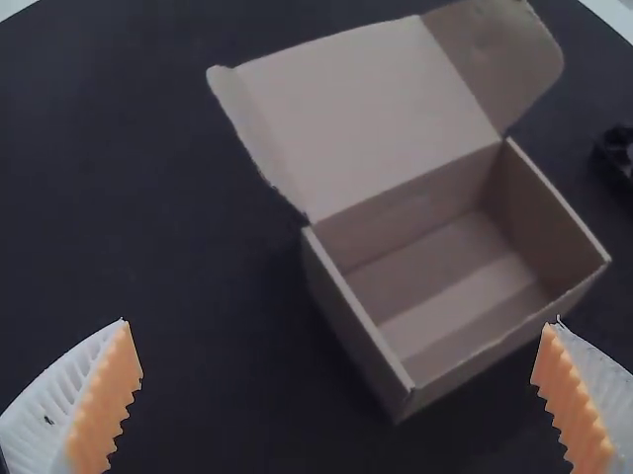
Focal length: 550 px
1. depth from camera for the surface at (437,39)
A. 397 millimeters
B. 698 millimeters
A.
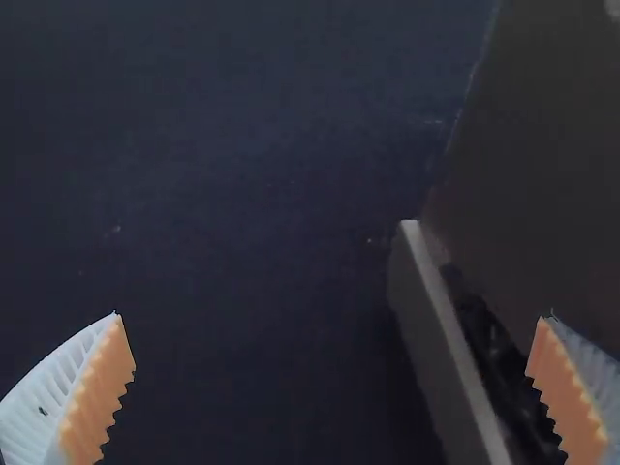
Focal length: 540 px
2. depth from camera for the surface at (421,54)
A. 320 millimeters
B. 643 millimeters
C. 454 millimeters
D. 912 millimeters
A.
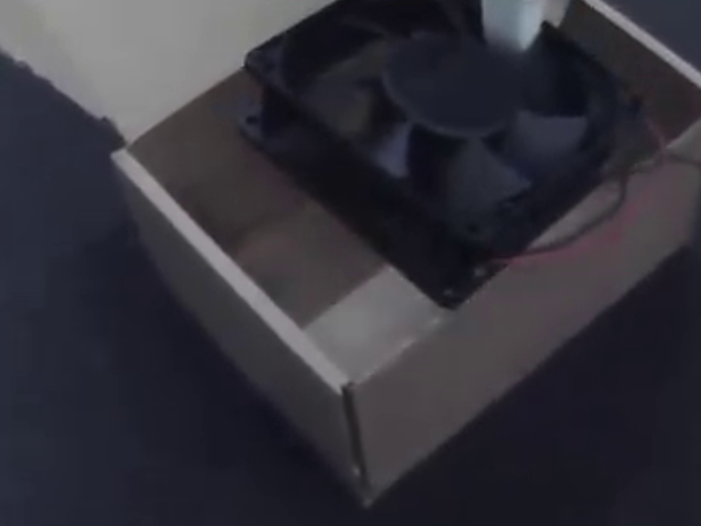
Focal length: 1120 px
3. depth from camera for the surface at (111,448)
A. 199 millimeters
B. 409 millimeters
B.
